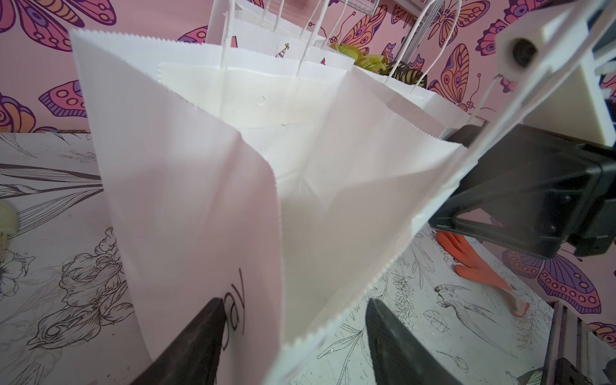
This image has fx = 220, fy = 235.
The bag @ (195, 134) left of the gripper?
yes
Tell me whether the bag @ (195, 134) is above or below the gripper axis in the wrist view, and how far.
To bring the jaws onto the bag @ (195, 134) vertically in the wrist view, the gripper should travel 6.8 centimeters up.
If the end effector travels 4 centimeters straight along where it's pointed, does it stop short of the bag @ (195, 134)?
no
